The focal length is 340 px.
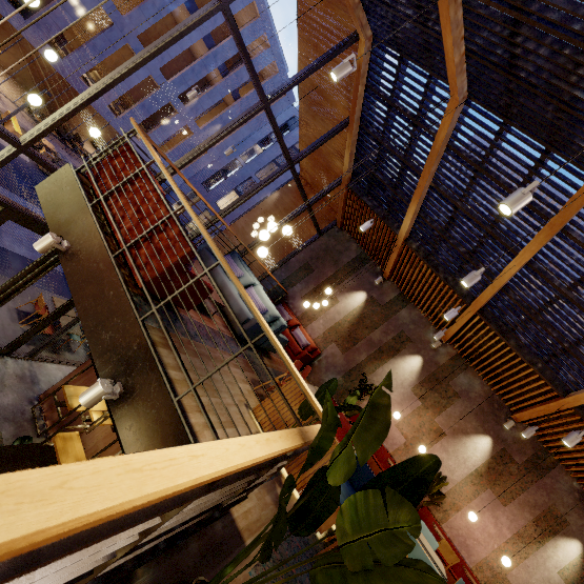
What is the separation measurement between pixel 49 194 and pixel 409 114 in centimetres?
695

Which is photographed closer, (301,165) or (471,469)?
(471,469)

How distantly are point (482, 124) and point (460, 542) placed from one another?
9784mm

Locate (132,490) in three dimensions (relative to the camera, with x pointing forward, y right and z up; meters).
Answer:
(0.67, -0.30, -0.37)

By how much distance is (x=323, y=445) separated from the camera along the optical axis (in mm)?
1888

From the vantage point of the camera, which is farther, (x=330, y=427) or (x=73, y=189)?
(x=73, y=189)

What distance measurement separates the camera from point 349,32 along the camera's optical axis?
757cm

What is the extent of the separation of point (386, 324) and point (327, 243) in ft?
12.1

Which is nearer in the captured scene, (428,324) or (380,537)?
(380,537)

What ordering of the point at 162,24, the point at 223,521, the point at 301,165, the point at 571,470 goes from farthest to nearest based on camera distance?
the point at 162,24
the point at 301,165
the point at 571,470
the point at 223,521

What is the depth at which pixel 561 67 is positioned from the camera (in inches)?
150

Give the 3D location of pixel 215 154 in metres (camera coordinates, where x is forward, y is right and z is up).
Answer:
(27.44, -6.26, 11.39)

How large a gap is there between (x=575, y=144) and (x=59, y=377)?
12.5 meters

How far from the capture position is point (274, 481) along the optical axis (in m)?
4.10

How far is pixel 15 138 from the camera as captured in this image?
17.5 ft

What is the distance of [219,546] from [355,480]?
3.17 m

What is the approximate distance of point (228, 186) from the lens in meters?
41.8

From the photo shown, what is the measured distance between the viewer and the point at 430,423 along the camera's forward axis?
963 cm

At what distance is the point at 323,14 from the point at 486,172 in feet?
18.8

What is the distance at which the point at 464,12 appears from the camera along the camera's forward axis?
4.31 metres

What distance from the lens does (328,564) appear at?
4.95 feet

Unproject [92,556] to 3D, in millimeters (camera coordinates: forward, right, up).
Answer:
(1109, -616, -814)

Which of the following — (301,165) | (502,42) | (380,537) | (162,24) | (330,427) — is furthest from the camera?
(162,24)
